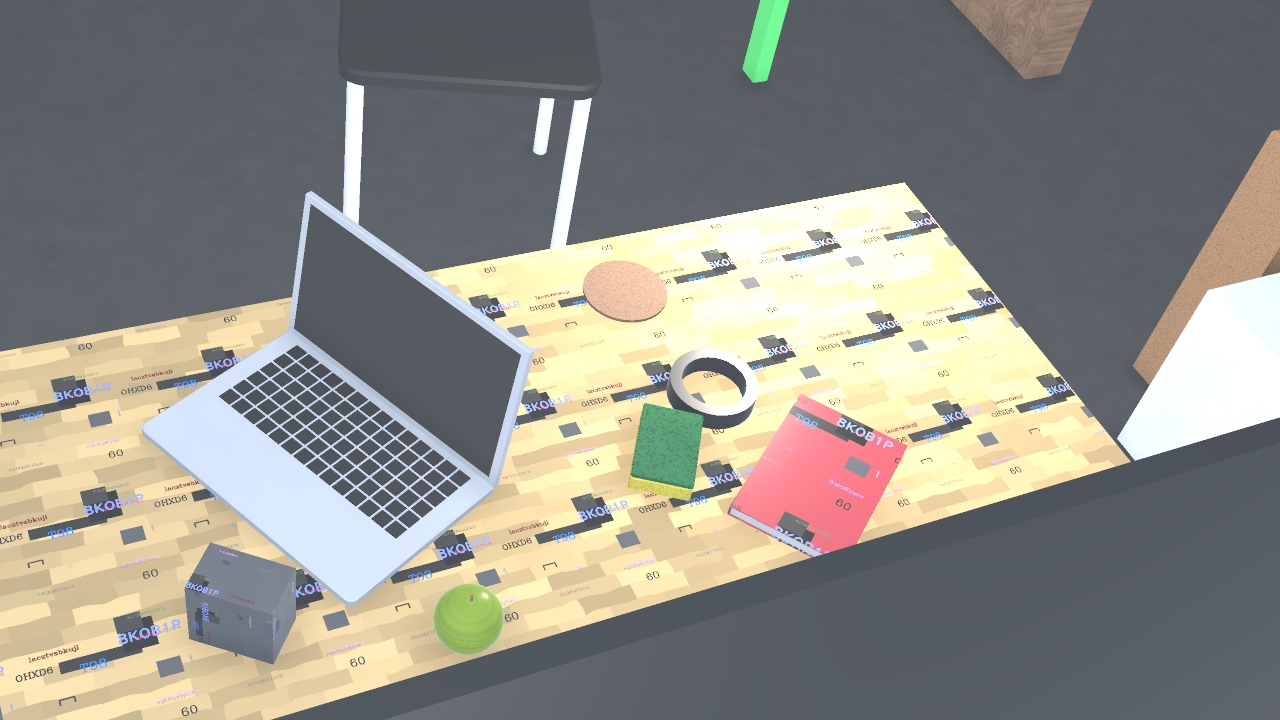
(1) Can you tell me which is farther away, the point at [1018, 26] or the laptop at [356, 412]?
Solution: The point at [1018, 26].
(2) Can you tell me which is farther away, the box at [241, 603] or the book at [818, 479]?
Solution: The book.
(3) Can you tell me which is farther away, the point at [424, 546] or the point at [444, 281]?
Solution: The point at [444, 281].
(4) Can you tell me which is farther away, the point at [876, 485] or the point at [220, 613]?
Solution: The point at [876, 485].
